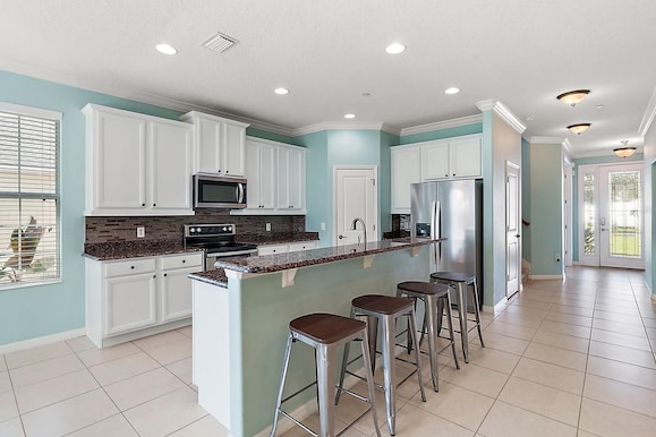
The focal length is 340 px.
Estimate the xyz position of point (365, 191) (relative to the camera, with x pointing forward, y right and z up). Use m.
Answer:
(5.33, 0.58, 0.42)

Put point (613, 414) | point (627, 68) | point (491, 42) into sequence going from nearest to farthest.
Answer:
point (613, 414) < point (491, 42) < point (627, 68)

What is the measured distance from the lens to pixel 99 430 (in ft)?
6.71

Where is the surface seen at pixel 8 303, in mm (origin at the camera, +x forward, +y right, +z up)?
(3087, -2918, -779)

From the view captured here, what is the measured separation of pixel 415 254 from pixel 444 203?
4.68 feet

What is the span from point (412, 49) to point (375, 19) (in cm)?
58

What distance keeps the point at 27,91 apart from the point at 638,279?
9479 millimetres

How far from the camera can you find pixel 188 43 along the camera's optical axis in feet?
8.79

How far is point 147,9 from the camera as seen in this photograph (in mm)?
2222

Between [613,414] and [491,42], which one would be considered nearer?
[613,414]

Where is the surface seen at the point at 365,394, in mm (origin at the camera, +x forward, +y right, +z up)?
(2475, 263, -1248)

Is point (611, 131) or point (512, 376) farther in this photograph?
point (611, 131)

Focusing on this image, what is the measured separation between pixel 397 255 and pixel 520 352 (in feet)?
4.65

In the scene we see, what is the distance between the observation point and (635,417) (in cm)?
223

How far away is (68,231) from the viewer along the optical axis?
3.39 m

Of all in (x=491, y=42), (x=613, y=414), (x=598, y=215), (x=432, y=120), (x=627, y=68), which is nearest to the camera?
(x=613, y=414)

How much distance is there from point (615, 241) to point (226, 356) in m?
9.00

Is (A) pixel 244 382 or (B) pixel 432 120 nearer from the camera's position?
(A) pixel 244 382

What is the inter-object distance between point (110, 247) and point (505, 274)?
505 cm

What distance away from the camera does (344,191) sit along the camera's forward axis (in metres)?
5.32

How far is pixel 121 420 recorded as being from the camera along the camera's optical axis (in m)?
2.14

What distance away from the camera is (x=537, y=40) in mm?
2660

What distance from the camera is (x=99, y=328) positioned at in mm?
3251
